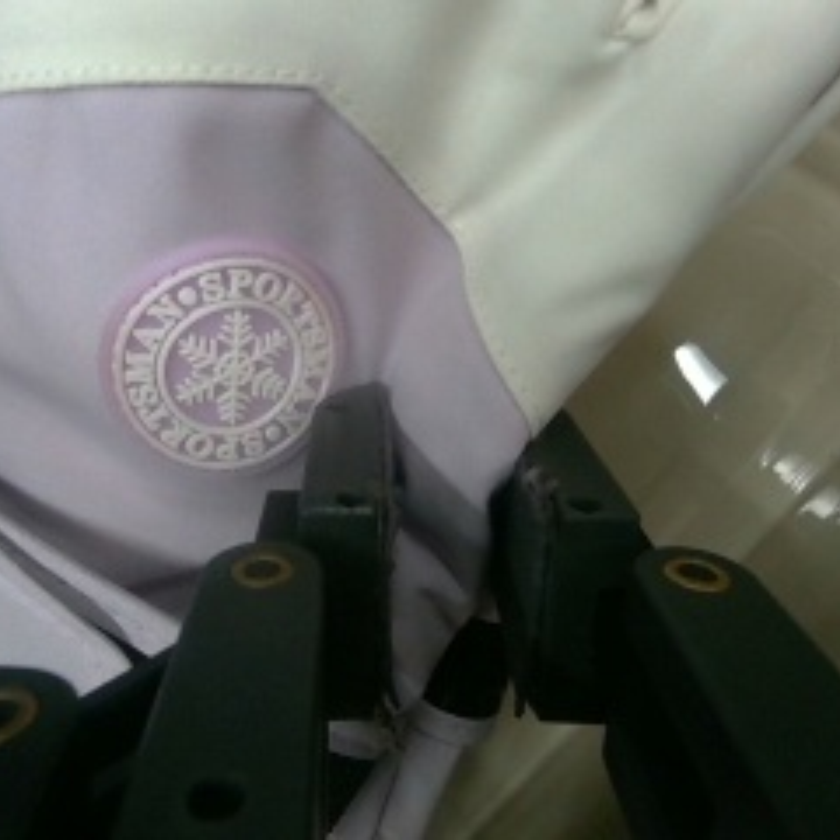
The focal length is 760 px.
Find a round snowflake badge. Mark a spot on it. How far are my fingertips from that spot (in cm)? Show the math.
Where the fingertips would meet: at (419, 463), depth ≈ 11.2 cm
Round snowflake badge: at (222, 358), depth ≈ 8.3 cm
Ahead = object depth − fingertip depth = 8.3 − 11.2 = -2.9 cm
Right of the fingertips ≈ -2.4 cm
Down from the fingertips ≈ -1.3 cm
Distance = √(ahead² + right² + down²) = √((-2.9)² + (-2.4)² + (-1.3)²) = 4.0 cm
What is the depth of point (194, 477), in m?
0.087
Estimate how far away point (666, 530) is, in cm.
15.4
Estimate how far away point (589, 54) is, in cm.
7.9
